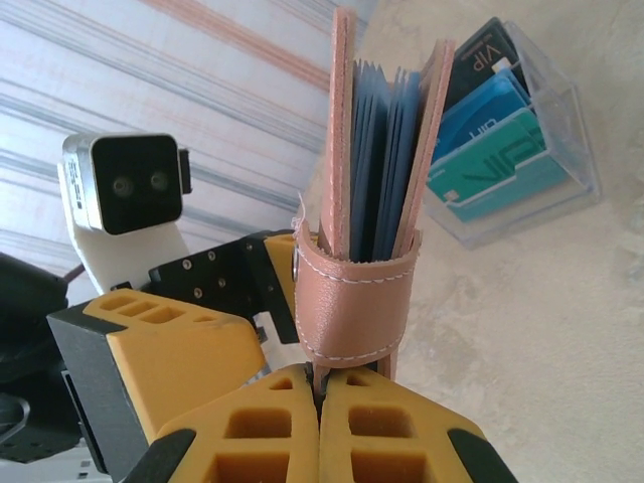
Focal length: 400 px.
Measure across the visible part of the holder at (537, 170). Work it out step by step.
Actual size ≈ 12.8 cm
Opposite edges: (482, 244), (568, 80)
Size in the image = sqrt((568 - 482)^2 + (244 - 80)^2) = 185 px
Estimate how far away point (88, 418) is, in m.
0.13
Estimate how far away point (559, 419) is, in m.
0.23
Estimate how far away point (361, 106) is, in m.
0.07
